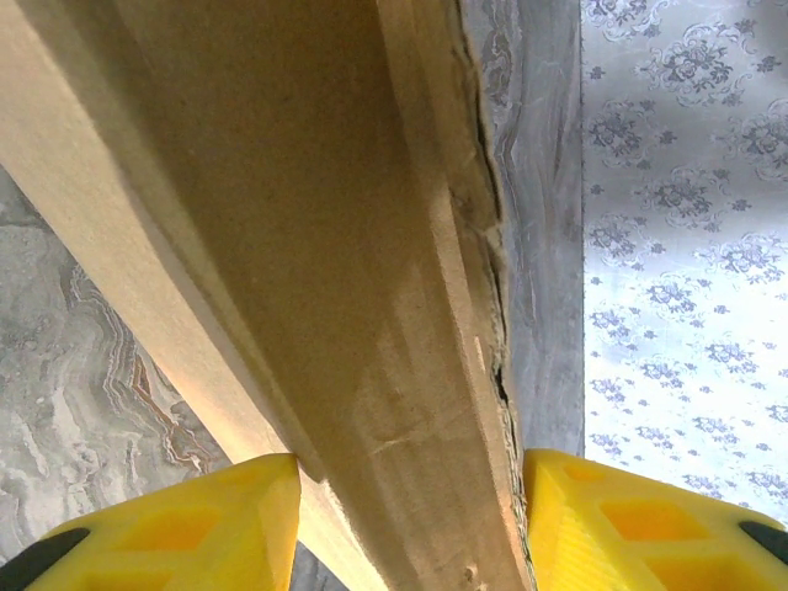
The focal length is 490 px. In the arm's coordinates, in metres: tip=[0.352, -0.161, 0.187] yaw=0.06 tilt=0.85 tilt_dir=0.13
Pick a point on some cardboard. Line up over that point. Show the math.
Cardboard: pixel (264, 172)
Spot straight below the gripper: (406, 478)
Gap right in the image ≈ -0.017 m
Gap up in the image ≈ 0.058 m
Image right, in the arm's axes = (cos(yaw), sin(yaw)) = (cos(0.06), sin(0.06)) = (0.998, 0.060)
Image up, in the arm's axes = (-sin(yaw), cos(yaw)) = (-0.060, 0.998)
Move = gap right * image right + gap up * image up = -0.017 * (0.998, 0.060) + 0.058 * (-0.060, 0.998) = (-0.020, 0.057) m
Target = tip + move = (0.352, -0.161) + (-0.020, 0.057) = (0.332, -0.104) m
Distance to move = sqrt((-0.020)^2 + 0.057^2) = 0.060 m
Lined up already (within 0.02 m)? 0.060 >= 0.02, so no
